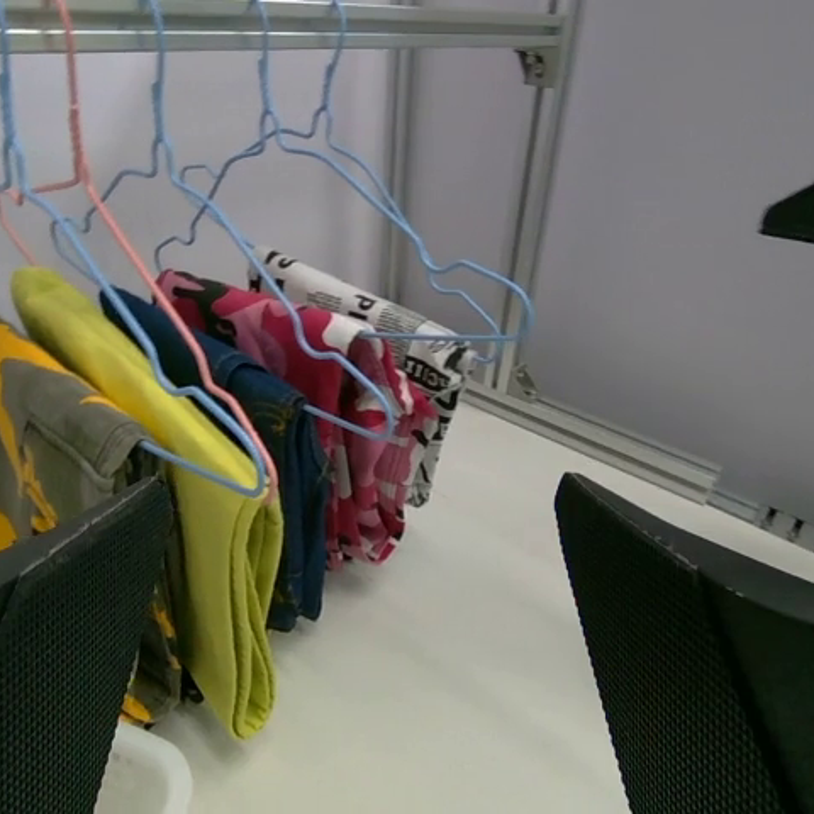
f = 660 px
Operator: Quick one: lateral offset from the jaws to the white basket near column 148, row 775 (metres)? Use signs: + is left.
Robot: +0.13
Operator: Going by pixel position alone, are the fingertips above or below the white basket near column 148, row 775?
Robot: above
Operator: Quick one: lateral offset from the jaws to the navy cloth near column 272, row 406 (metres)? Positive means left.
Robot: +0.06
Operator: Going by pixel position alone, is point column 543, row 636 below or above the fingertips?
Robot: below
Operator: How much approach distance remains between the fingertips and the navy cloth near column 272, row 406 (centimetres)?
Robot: 20
